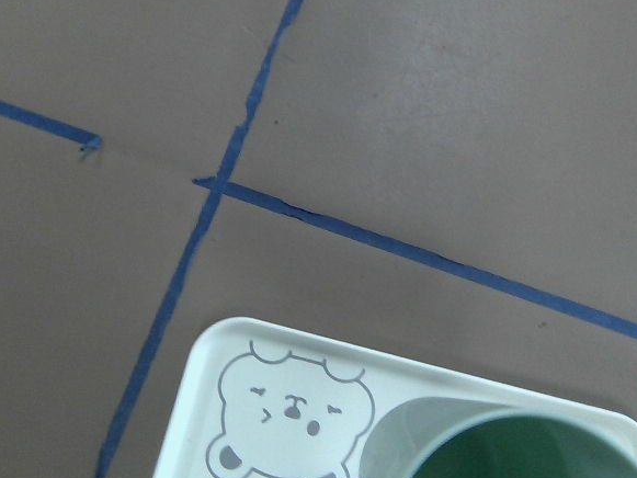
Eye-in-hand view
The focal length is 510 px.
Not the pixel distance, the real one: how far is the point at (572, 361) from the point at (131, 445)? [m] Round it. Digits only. 0.30
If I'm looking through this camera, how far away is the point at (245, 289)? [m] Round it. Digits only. 0.34
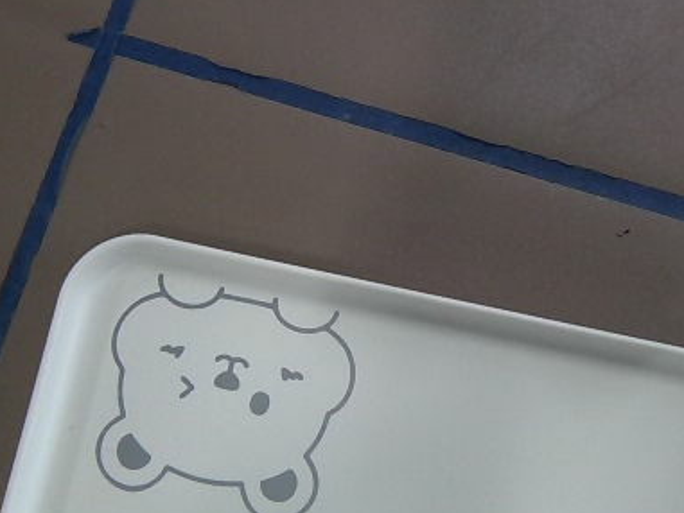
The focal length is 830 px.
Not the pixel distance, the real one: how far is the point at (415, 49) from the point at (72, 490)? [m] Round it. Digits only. 0.24
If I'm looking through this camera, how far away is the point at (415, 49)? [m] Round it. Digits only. 0.37
